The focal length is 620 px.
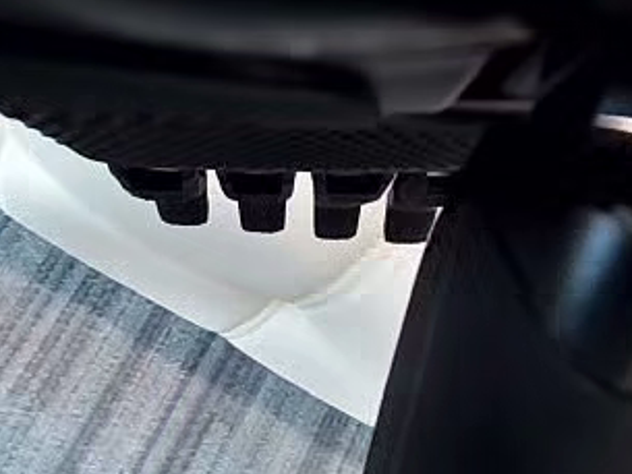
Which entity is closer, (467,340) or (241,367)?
(467,340)

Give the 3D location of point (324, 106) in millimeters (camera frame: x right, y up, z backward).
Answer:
(1, 12, -59)

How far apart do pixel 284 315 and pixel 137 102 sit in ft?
0.861

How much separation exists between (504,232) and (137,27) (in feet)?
0.117

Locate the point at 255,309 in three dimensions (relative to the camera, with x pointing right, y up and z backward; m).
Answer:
(-0.033, -0.040, -0.331)

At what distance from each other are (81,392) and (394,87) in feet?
1.768

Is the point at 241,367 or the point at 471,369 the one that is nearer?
the point at 471,369

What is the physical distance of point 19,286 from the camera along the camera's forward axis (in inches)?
20.79

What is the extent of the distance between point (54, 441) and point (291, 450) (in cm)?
21.3

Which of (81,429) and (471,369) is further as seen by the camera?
(81,429)

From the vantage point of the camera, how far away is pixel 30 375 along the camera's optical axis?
1.697 ft

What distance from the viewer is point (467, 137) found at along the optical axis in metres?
0.062

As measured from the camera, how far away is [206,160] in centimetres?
7.5

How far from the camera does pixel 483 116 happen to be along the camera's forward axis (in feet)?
0.192

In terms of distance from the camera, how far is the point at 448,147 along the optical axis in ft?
0.210

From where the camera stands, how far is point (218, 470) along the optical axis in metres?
0.555

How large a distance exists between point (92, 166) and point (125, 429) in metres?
0.345

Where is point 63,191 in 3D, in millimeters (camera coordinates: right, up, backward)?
(-123, 21, -303)

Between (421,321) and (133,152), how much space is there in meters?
0.039

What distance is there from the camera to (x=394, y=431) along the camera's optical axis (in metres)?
0.068

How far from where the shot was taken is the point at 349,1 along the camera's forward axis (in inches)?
1.97
